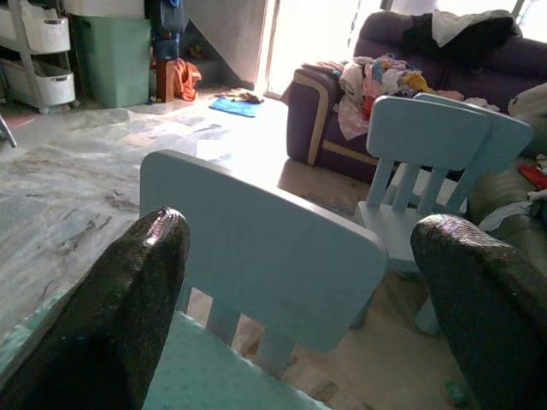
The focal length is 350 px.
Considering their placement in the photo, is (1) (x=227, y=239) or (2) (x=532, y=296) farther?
(1) (x=227, y=239)

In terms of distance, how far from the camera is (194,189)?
47.5 centimetres

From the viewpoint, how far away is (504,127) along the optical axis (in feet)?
3.484

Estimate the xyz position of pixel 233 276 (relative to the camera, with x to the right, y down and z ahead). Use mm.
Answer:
(-57, 106, 482)

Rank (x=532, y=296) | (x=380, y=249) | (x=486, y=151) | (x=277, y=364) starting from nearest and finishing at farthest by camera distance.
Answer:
1. (x=532, y=296)
2. (x=380, y=249)
3. (x=277, y=364)
4. (x=486, y=151)

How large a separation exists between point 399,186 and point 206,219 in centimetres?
84.9

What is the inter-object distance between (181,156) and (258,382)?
30.9 cm

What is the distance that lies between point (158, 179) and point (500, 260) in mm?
477

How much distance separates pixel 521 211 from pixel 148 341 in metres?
1.193

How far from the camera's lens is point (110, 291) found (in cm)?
6.3

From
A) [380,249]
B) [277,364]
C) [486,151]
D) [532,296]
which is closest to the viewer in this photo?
[532,296]

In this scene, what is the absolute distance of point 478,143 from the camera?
3.549 feet

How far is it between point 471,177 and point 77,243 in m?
1.372

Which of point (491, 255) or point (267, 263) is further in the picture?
point (267, 263)

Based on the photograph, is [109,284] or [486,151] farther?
[486,151]

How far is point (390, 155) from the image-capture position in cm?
108.8

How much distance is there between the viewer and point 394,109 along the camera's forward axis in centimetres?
102.1

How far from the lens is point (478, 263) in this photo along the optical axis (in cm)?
7.3

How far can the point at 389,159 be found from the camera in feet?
3.593

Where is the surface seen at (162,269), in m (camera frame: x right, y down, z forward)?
(-0.025, 0.016, 0.079)

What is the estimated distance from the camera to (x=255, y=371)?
0.438 meters

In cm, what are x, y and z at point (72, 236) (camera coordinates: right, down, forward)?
(-72.2, 12.9, 123.5)

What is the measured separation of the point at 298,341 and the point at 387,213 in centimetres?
77.8
